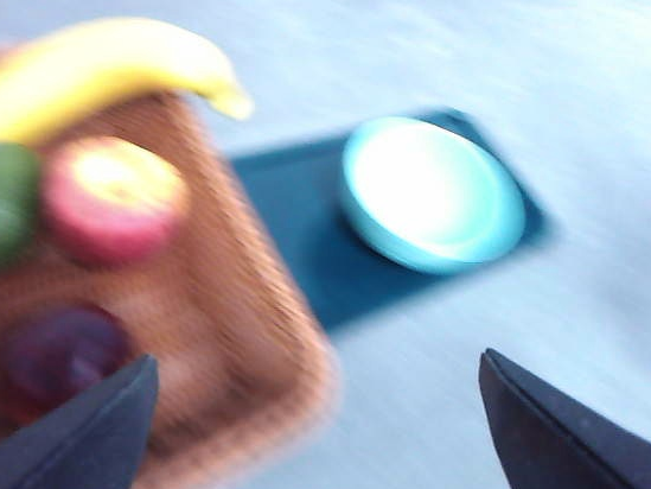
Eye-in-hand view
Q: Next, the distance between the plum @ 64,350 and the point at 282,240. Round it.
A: 0.18 metres
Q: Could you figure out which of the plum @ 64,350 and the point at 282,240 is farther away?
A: the point at 282,240
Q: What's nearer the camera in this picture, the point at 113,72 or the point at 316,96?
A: the point at 113,72
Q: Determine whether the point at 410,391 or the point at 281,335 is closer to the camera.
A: the point at 281,335
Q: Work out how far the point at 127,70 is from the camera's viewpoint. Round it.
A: 0.32 metres
